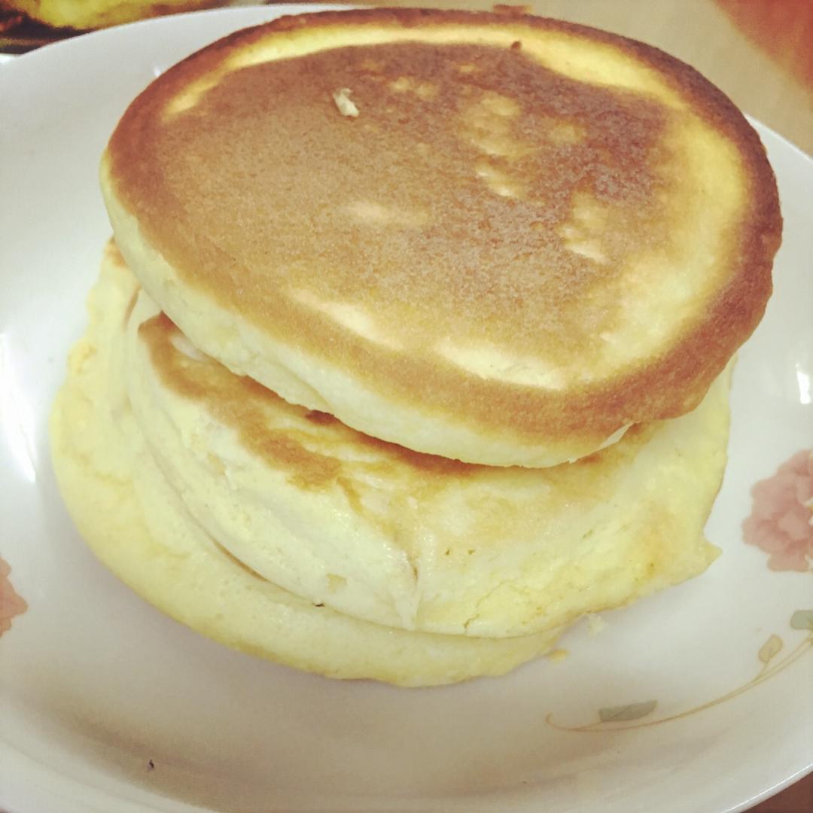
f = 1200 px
The top pancake at pixel column 449, row 224, length end to end? I need it in m. 0.108
How far is the bottom pancake at pixel column 205, row 567 from where the picture was taken? I need it in m. 0.211
How far off is the top pancake at pixel column 449, row 224 from the bottom pancake at pixel column 205, row 567? I need it in m. 0.074
